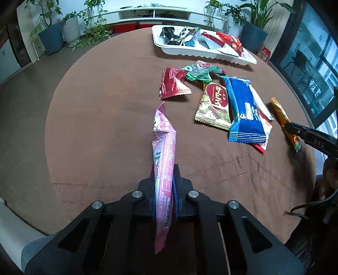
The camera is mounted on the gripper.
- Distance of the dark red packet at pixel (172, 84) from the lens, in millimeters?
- Roughly 181 mm from the viewpoint.
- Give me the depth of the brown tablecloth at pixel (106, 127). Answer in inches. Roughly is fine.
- Depth: 6 in.
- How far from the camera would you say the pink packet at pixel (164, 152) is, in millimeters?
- About 98 mm from the camera.
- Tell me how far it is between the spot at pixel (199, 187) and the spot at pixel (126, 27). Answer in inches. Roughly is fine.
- Straight line: 81 in.
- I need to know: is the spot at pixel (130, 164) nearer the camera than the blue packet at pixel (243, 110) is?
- Yes
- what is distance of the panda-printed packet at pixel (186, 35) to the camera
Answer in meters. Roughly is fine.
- I'd say 0.25 m.
